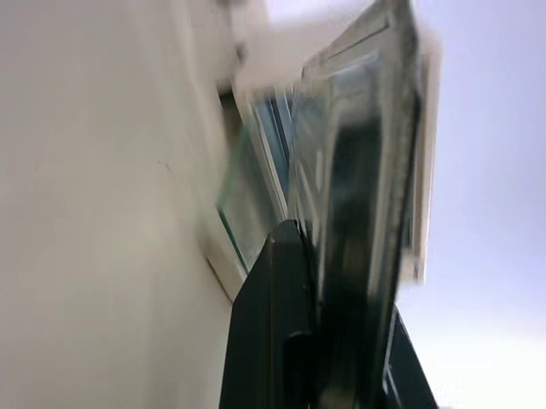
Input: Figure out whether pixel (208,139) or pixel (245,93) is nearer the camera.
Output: Pixel (208,139)
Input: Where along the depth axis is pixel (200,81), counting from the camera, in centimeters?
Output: Roughly 25.2 cm
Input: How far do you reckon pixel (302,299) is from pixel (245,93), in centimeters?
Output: Roughly 26.3 cm
